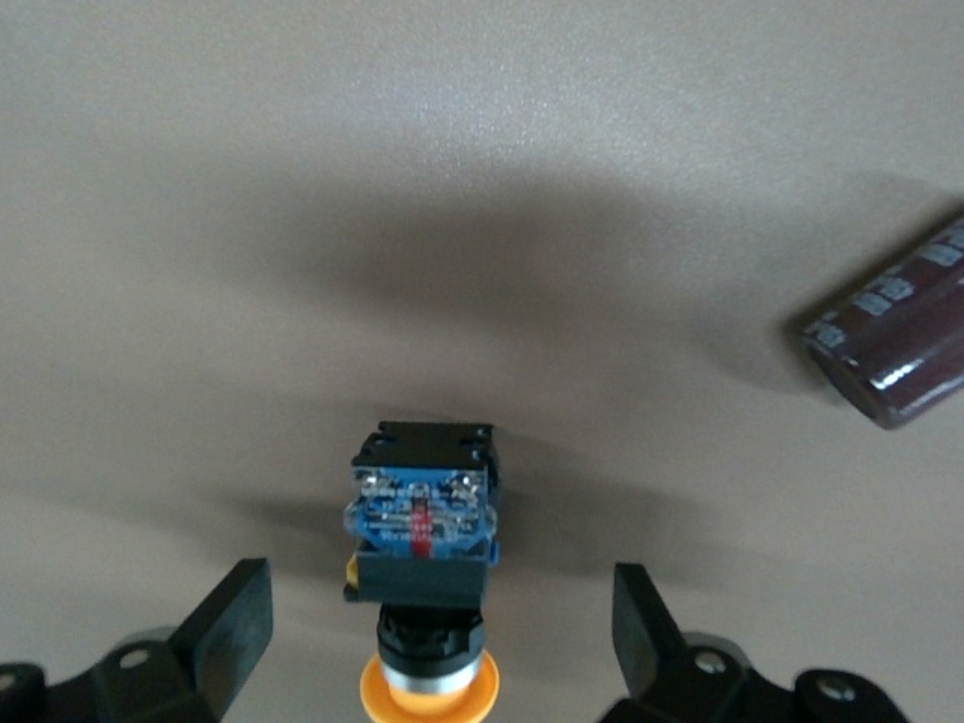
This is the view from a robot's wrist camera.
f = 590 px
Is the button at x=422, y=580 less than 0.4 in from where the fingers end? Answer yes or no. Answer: no
